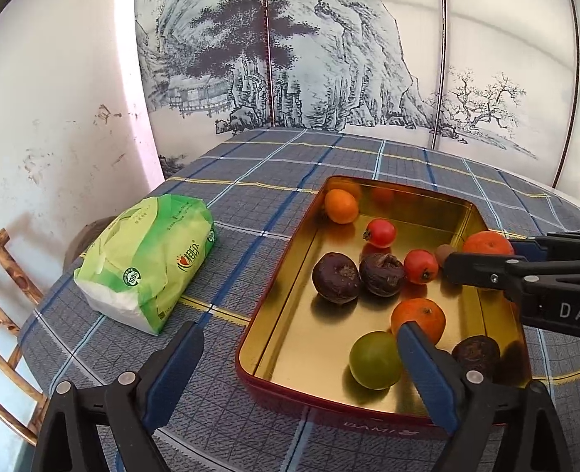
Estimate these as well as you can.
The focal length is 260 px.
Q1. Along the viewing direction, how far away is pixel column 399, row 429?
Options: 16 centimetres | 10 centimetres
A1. 10 centimetres

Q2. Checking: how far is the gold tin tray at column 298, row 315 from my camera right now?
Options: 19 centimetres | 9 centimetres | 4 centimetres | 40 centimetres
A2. 19 centimetres

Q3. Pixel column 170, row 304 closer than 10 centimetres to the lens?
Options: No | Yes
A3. No

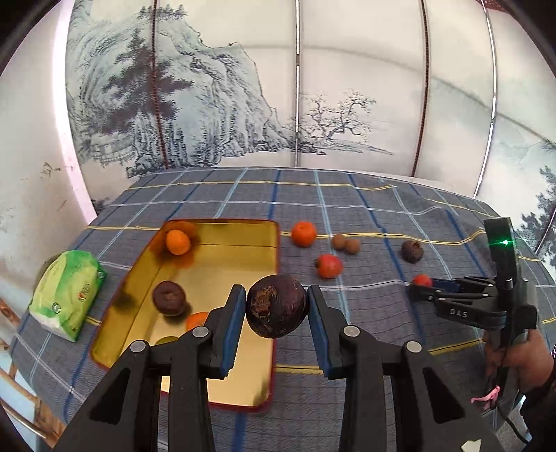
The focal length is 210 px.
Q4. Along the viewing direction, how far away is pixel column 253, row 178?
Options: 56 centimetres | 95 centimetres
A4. 56 centimetres

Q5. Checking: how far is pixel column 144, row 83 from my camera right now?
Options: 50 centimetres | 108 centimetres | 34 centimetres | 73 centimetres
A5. 50 centimetres

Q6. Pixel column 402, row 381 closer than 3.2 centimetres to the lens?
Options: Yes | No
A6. No

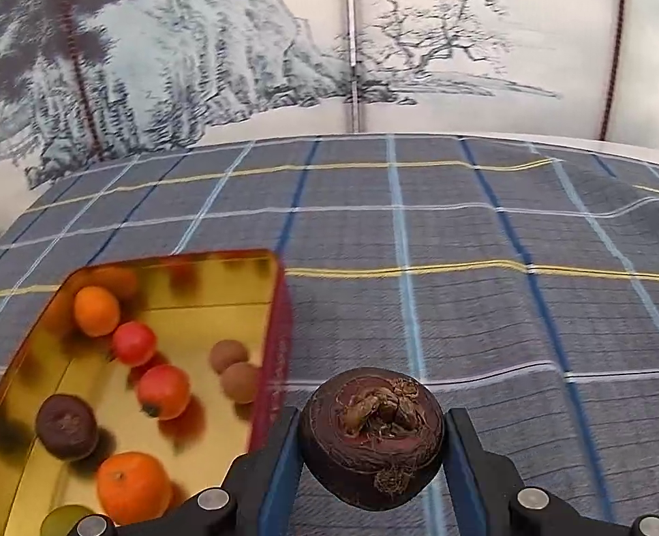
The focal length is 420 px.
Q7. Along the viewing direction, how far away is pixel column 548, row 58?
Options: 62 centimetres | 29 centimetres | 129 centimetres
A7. 62 centimetres

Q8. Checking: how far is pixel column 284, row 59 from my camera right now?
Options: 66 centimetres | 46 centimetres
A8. 66 centimetres

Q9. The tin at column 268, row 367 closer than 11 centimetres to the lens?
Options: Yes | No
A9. No

